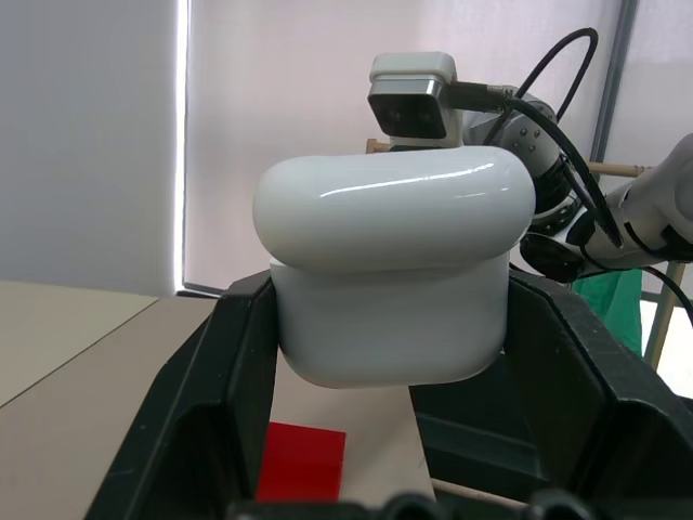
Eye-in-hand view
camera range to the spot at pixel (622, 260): 32.2 cm
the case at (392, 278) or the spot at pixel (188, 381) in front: The spot at pixel (188, 381)
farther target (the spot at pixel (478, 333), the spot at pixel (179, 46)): The spot at pixel (179, 46)
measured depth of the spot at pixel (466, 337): 9.0 cm
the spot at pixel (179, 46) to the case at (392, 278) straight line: 122.2 cm
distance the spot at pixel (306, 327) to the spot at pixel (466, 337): 3.3 cm
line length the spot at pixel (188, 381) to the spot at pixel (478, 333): 5.7 cm
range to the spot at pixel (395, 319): 8.9 cm
